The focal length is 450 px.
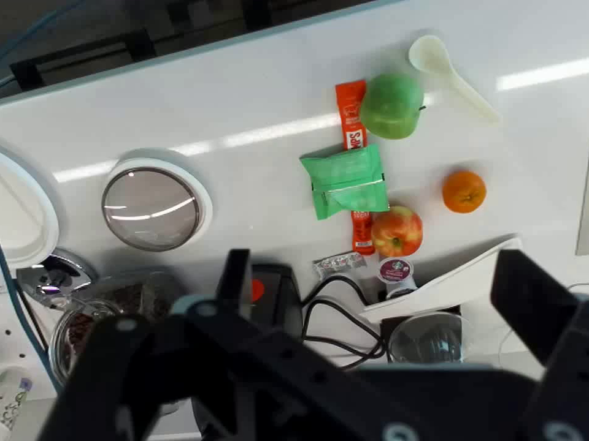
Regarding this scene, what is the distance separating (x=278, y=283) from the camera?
2.105ft

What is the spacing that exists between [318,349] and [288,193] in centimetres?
32.0

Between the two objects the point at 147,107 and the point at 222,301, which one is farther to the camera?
the point at 147,107

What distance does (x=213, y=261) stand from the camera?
69.1cm

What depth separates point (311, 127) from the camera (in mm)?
555

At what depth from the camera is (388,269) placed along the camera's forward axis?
621 millimetres

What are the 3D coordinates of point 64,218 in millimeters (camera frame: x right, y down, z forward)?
(-342, -3, 662)

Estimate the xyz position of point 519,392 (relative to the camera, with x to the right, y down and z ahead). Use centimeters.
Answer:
(4.4, 3.4, 8.9)

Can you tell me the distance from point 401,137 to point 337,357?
1.453 ft

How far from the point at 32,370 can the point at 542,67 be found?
3.254ft

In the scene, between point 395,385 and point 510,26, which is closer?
point 395,385

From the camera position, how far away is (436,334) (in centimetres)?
69.1

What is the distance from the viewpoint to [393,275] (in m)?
0.62

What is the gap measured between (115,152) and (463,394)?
0.58 meters

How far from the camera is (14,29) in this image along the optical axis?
134.8cm

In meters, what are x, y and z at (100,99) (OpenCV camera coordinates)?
(-0.238, -0.149, 0.549)

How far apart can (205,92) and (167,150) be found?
9.8 centimetres

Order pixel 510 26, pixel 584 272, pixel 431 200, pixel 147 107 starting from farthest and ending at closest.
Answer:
pixel 584 272, pixel 431 200, pixel 147 107, pixel 510 26

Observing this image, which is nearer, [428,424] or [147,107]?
[428,424]

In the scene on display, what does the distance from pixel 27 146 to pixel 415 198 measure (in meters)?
0.52

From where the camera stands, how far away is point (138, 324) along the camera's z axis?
0.359ft

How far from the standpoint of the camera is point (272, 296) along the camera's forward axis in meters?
0.62

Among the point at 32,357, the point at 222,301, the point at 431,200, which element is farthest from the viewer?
the point at 32,357
